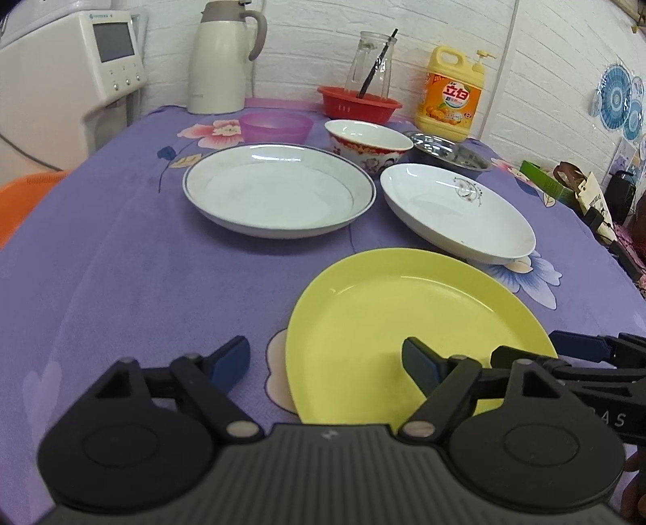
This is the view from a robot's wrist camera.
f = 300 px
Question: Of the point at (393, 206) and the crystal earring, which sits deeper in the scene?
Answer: not found

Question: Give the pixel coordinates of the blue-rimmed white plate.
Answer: (279, 194)

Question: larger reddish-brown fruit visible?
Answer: no

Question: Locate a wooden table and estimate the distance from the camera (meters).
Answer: not in this picture

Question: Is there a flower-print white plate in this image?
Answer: yes

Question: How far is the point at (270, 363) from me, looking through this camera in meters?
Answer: 0.157

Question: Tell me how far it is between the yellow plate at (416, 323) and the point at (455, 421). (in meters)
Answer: 0.129

